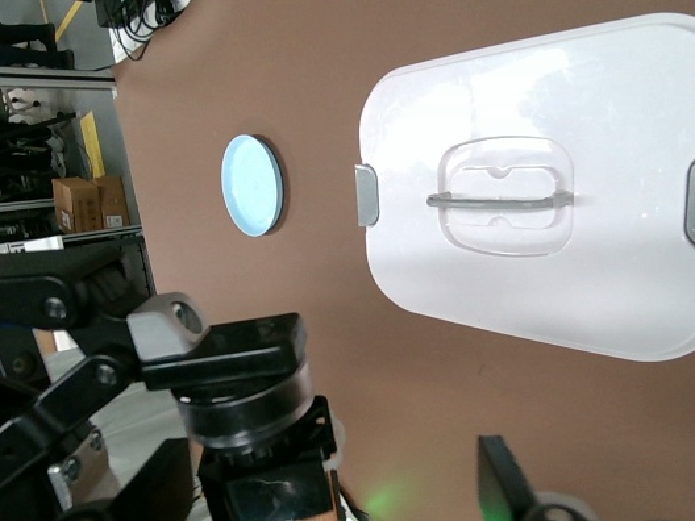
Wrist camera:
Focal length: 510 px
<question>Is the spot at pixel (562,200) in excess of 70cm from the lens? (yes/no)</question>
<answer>No.</answer>
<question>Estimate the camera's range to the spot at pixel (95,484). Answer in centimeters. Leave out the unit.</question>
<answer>15.2</answer>
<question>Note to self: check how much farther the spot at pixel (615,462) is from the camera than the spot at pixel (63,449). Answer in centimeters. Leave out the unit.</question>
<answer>40.0</answer>
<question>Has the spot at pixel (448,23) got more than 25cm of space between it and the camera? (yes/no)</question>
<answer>Yes.</answer>
